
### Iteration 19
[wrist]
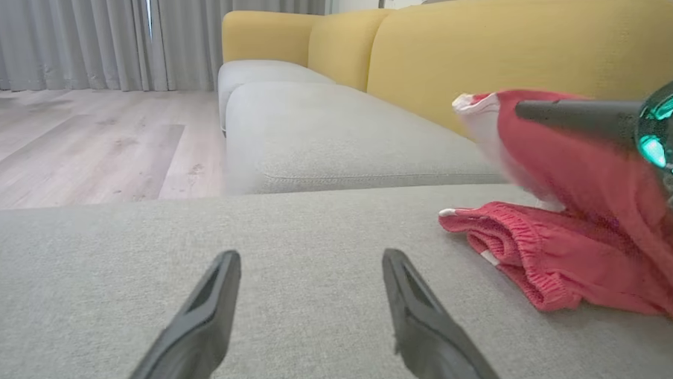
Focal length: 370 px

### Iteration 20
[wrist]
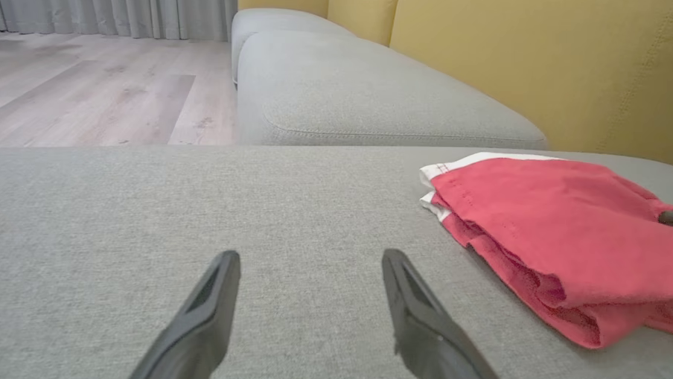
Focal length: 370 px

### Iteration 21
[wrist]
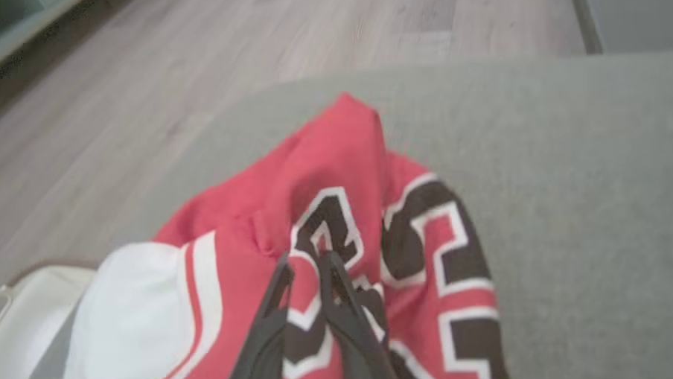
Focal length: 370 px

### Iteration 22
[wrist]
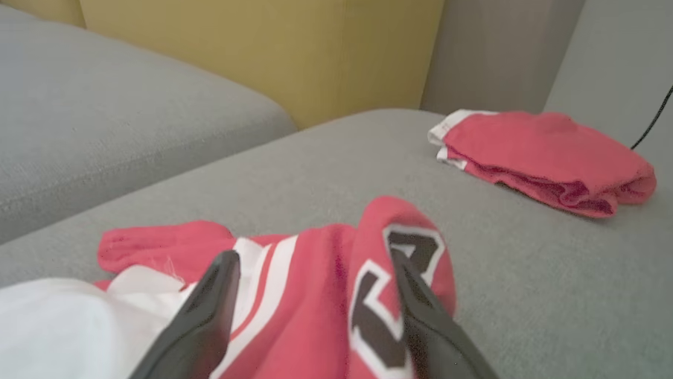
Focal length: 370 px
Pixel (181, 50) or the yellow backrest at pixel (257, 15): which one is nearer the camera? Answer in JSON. {"estimate": "yellow backrest at pixel (257, 15)"}
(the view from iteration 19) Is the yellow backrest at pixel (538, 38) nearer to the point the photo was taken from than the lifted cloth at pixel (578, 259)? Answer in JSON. {"estimate": false}
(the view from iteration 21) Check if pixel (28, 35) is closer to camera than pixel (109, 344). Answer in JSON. {"estimate": false}
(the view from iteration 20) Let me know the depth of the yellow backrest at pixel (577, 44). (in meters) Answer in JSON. {"estimate_m": 0.723}
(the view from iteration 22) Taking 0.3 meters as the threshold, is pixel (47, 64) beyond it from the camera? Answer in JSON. {"estimate": true}
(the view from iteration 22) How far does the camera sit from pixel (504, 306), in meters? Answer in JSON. {"estimate_m": 0.200}
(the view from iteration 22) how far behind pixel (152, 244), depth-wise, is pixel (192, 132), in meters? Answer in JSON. {"estimate_m": 0.282}
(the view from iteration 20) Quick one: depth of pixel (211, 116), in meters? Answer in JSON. {"estimate_m": 1.588}
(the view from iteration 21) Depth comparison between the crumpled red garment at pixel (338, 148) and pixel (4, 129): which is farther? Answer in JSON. {"estimate": "pixel (4, 129)"}
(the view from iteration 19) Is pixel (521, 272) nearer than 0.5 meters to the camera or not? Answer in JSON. {"estimate": true}
